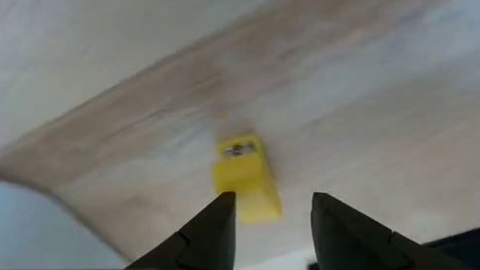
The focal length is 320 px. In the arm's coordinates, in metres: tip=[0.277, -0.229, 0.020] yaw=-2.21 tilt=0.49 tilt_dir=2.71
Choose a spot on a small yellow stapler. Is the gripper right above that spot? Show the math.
Small yellow stapler: pixel (245, 175)
Where the gripper would land: (267, 186)
Gap right in the image ≈ -0.007 m
Gap up in the image ≈ 0.003 m
Image right, in the arm's axes = (cos(yaw), sin(yaw)) = (cos(-2.21), sin(-2.21)) = (-0.597, -0.803)
Image up, in the arm's axes = (-sin(yaw), cos(yaw)) = (0.803, -0.597)
Move = gap right * image right + gap up * image up = -0.007 * (-0.597, -0.803) + 0.003 * (0.803, -0.597) = (0.007, 0.004) m
Goal = tip + move = (0.277, -0.229) + (0.007, 0.004) = (0.284, -0.225) m
Length of the move = sqrt(0.007^2 + 0.004^2) = 0.008 m
Lined up (within 0.02 m)? 0.008 < 0.02, so yes
